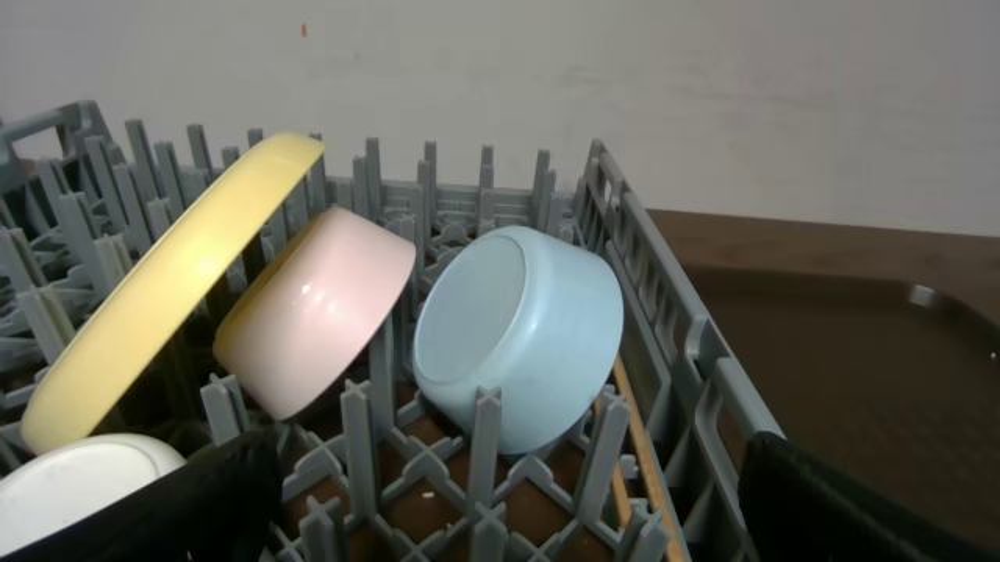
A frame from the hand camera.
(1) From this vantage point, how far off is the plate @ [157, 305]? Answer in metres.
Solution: Maybe 0.165 metres.
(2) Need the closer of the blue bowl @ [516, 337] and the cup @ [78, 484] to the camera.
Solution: The cup, by the look of it.
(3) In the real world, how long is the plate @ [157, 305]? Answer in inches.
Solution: Approximately 5.9 inches.
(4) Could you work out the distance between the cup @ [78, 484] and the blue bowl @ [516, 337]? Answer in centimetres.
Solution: My estimate is 15.0 centimetres.
